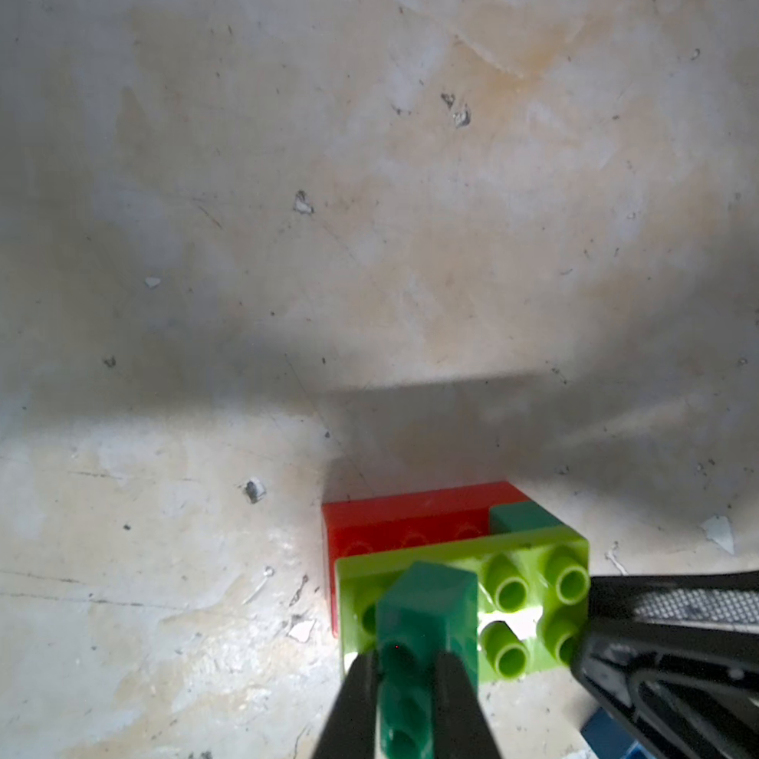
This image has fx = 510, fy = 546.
Depth reading at the dark green brick @ <426, 602>? Use m. A rough figure will do.
Answer:
0.10m
Relative to the gripper, is the lime brick @ <529, 593> on the left?
Answer:
no
Camera-to-lime brick @ <529, 593> range? Use m. A rough figure will do.
Answer:
0.13m
